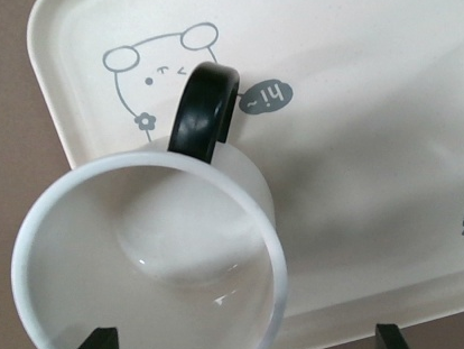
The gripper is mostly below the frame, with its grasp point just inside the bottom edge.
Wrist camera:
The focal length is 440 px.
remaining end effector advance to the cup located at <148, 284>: 0.05 metres.
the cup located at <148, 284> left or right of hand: Left.
